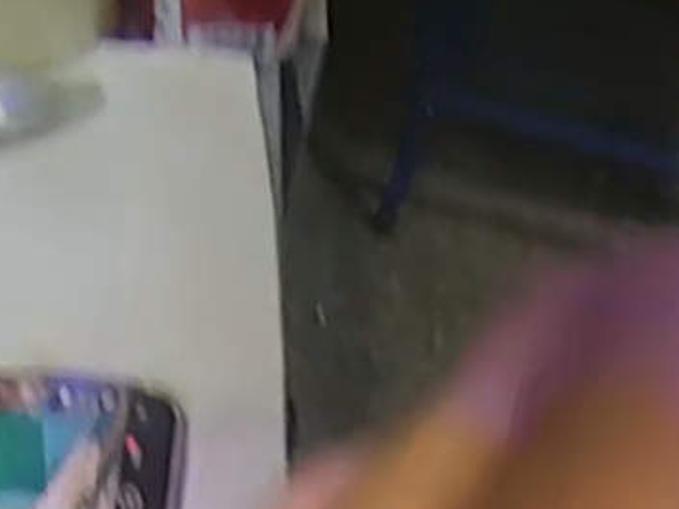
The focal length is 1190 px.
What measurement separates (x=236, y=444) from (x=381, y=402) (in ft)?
3.34

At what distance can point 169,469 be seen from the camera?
336 mm

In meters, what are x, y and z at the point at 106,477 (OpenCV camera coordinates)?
(-0.066, 0.063, 0.329)

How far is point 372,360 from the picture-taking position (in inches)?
53.99

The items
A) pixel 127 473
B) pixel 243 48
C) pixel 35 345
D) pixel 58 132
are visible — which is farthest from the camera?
pixel 243 48

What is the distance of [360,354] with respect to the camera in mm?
1372

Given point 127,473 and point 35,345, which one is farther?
point 35,345

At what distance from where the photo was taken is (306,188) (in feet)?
4.63

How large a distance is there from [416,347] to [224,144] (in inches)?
39.03

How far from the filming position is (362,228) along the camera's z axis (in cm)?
144.9

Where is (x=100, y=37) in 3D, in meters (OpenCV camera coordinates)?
(-0.092, -0.084, 0.455)

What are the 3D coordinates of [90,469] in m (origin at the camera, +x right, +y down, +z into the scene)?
(-0.070, 0.061, 0.330)

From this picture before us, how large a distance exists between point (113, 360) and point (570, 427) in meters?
0.25

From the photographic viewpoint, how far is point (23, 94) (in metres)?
0.42

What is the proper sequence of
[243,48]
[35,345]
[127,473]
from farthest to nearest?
[243,48], [35,345], [127,473]

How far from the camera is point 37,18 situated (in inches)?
17.33

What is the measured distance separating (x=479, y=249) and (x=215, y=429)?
1.24 m

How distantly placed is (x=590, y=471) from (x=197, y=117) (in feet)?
1.09

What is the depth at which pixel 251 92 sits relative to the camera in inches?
18.19

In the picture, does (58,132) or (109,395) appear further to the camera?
(58,132)

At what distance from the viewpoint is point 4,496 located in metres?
0.32

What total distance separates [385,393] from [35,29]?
96.4cm

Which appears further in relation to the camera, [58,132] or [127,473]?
[58,132]
